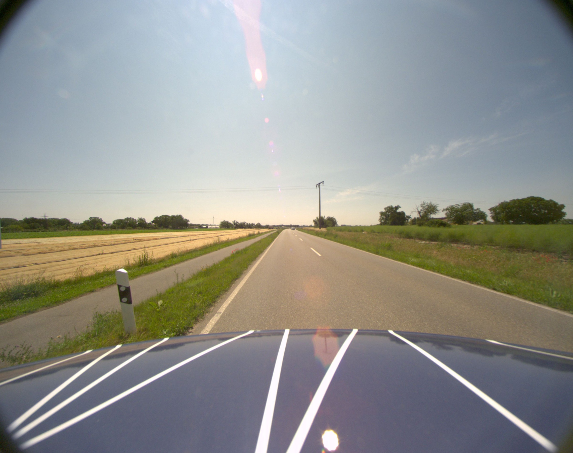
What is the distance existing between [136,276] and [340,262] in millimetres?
9120

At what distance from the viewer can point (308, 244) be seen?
17.8 meters

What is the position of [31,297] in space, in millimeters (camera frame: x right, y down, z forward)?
(-7451, 1995, 5859)

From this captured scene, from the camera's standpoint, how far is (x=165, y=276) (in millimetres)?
9097

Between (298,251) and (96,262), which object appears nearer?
(298,251)

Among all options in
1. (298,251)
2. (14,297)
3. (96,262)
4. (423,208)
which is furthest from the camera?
(423,208)

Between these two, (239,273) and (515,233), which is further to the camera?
(515,233)

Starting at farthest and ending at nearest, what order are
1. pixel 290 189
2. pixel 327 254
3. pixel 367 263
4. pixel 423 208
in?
pixel 423 208 → pixel 290 189 → pixel 327 254 → pixel 367 263

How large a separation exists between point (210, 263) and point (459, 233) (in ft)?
76.5

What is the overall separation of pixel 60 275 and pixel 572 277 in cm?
2191

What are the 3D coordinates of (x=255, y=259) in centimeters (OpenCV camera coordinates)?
(-162, 154, 1001)

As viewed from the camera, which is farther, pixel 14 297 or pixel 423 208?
pixel 423 208

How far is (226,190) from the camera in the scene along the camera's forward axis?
1678 inches

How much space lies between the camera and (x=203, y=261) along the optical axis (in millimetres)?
12870

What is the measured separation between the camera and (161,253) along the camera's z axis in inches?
744

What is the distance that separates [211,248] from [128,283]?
476 inches

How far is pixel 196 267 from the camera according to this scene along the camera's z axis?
10.8 m

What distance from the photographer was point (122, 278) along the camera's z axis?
864 cm

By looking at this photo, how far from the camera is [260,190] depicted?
45500 mm

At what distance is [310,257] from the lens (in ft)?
34.9

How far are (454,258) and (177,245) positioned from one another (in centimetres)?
2866

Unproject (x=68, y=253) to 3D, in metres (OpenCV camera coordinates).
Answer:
(-24.80, 2.77, 22.82)

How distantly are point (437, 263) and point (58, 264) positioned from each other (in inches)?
960
